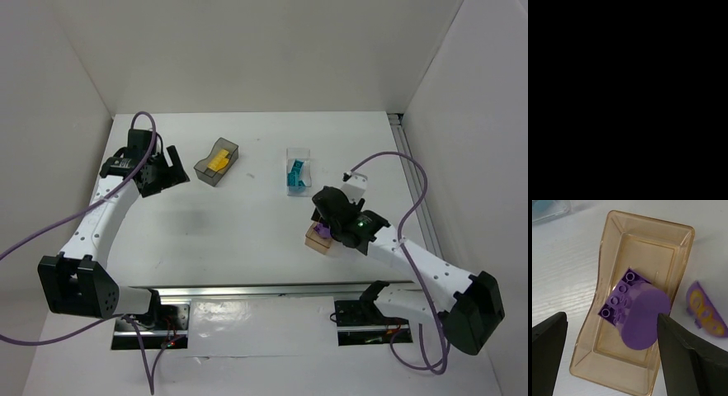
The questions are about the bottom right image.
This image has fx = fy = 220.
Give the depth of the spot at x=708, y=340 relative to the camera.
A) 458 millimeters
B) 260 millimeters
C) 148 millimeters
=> B)
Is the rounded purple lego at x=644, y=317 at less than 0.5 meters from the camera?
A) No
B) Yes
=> B)
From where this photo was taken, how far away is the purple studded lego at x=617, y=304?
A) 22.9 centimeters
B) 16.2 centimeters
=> A)
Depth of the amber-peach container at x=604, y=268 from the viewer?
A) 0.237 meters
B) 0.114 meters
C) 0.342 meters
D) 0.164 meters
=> A)
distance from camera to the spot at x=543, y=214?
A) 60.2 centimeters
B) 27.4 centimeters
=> B)
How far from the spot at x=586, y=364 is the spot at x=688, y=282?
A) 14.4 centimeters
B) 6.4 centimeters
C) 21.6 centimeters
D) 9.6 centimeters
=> A)
